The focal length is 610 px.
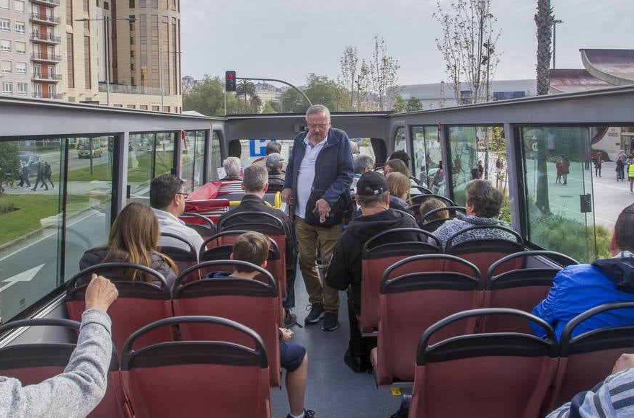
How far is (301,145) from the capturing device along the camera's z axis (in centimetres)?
594

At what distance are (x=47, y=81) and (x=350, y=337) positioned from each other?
82.0 meters

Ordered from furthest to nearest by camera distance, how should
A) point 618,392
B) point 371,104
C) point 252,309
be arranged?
1. point 371,104
2. point 252,309
3. point 618,392

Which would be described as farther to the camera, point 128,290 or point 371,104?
point 371,104

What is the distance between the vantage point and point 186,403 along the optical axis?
235 centimetres

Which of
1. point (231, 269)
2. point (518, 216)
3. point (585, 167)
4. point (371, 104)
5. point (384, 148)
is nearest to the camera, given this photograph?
point (231, 269)

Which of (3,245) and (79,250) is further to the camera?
(79,250)

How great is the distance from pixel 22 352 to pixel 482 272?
304cm

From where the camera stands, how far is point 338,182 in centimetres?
561

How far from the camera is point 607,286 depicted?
268 centimetres

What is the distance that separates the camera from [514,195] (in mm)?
6944

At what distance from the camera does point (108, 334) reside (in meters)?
2.08

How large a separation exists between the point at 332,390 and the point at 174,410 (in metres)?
2.08

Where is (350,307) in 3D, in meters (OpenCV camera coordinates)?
(0.24, 0.70, 4.43)

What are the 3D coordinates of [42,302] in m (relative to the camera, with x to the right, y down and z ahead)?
(-2.13, 0.72, 4.81)

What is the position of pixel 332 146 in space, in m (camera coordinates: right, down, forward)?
(0.14, -0.59, 5.75)

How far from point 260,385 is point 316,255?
356 centimetres

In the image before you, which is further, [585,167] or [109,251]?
[585,167]

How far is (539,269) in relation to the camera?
11.2 feet

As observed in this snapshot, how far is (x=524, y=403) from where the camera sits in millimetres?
2438

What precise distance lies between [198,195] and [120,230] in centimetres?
503

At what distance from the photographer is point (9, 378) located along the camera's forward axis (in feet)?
5.76

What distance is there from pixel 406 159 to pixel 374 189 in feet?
16.1
